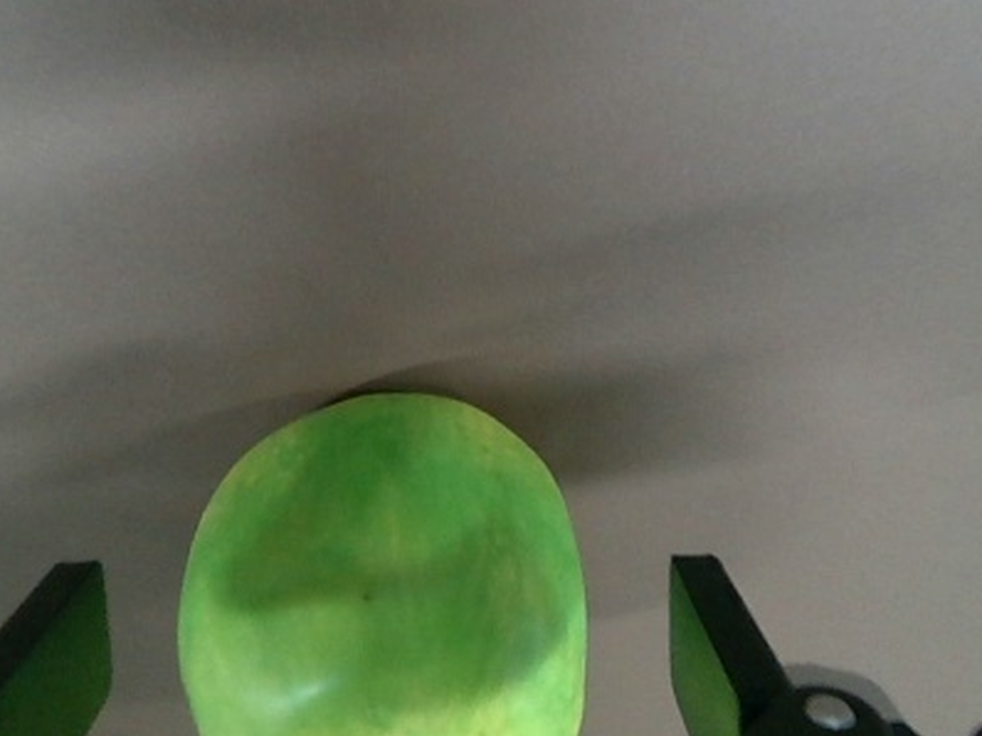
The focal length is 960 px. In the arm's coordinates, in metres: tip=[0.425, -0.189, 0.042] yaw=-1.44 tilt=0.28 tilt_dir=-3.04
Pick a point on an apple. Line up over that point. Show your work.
Apple: at (383, 606)
Where the gripper would land: (389, 576)
Gap right in the image ≈ -0.001 m
Gap up in the image ≈ 0.000 m
Image right, in the arm's axes = (cos(yaw), sin(yaw)) = (cos(-1.44), sin(-1.44)) = (0.130, -0.991)
Image up, in the arm's axes = (-sin(yaw), cos(yaw)) = (0.991, 0.130)
Move = gap right · image right + gap up · image up = -0.001 · (0.130, -0.991) + 0.000 · (0.991, 0.130) = (0.000, 0.001) m
Goal = tip + move = (0.425, -0.189) + (0.000, 0.001) = (0.425, -0.188) m
Length of the move = √(0.000² + 0.001²) = 0.001 m
Lined up before moving (within 0.02 m)? 0.001 < 0.02, so yes
